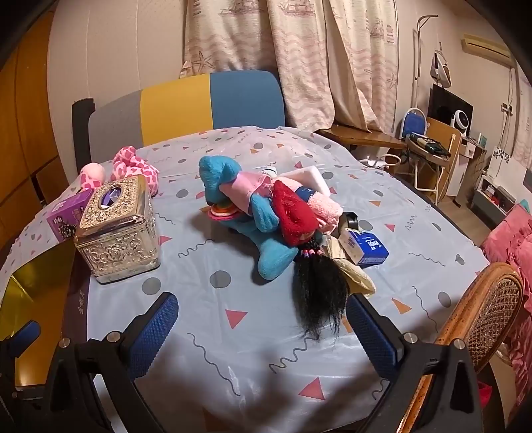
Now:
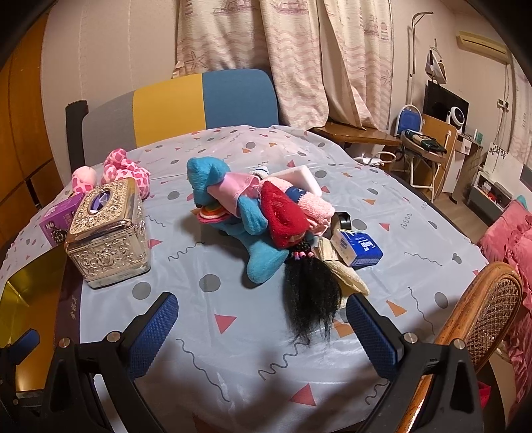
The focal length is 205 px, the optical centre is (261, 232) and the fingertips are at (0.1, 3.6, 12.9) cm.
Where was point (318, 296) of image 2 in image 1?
[327, 292]
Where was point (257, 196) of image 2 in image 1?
[269, 194]
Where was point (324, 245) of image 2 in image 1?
[333, 244]
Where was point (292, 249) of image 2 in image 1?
[301, 247]
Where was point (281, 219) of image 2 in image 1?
[292, 218]
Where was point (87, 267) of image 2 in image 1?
[97, 262]
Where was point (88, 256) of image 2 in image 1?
[98, 251]
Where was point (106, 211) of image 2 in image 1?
[118, 206]
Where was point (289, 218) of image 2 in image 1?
[300, 216]
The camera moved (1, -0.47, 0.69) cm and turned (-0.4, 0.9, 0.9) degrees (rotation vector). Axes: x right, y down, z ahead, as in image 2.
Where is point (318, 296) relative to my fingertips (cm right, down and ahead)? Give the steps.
Same point in image 1: (327, 292)
Lens distortion: small
Without the rotation = (327, 292) rotated by (0.4, -0.9, -0.9) degrees = (324, 289)
Parallax in y = 289 - 296 = -7 px, too small to triangulate
Depth ≈ 20.1 cm
Right of the camera ≈ 6.0 cm
Down from the camera ≈ 6.6 cm
Offset = (right, down, depth) - fingertips = (6.0, 6.6, 20.1) - (0.1, 3.6, 12.9) = (5.9, 3.0, 7.2) cm
If I closed now, would that point be between the fingertips? no
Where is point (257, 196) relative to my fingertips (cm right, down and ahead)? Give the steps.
Same point in image 1: (269, 194)
Lens distortion: small
Without the rotation = (269, 194) rotated by (0.4, -0.9, -0.9) degrees = (265, 192)
Parallax in x = 265 - 257 = 8 px, too small to triangulate
Depth ≈ 25.7 cm
Right of the camera ≈ -0.5 cm
Down from the camera ≈ -4.7 cm
Offset = (right, down, depth) - fingertips = (-0.5, -4.7, 25.7) - (0.1, 3.6, 12.9) = (-0.6, -8.3, 12.8) cm
If I closed now, would that point be between the fingertips? no
